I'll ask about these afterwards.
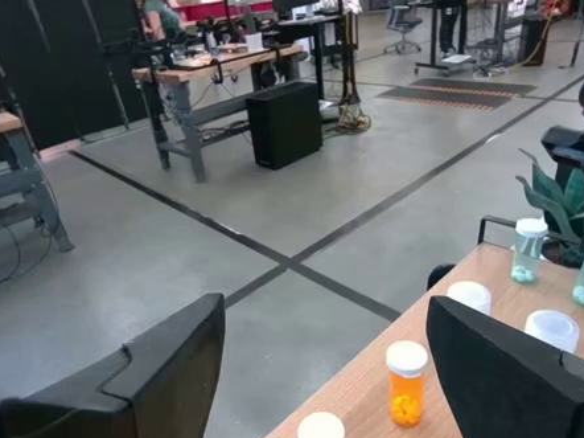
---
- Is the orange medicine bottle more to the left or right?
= right
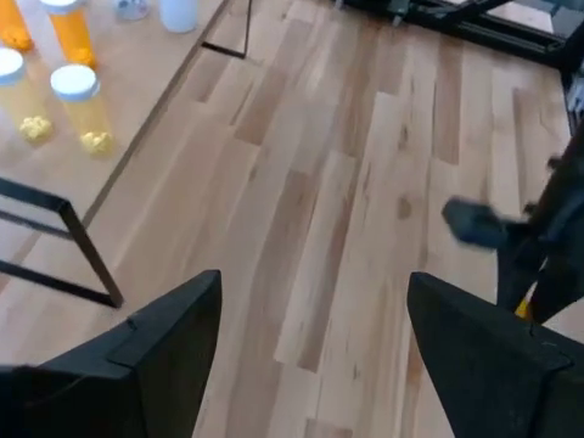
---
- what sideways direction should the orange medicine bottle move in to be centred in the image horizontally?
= right
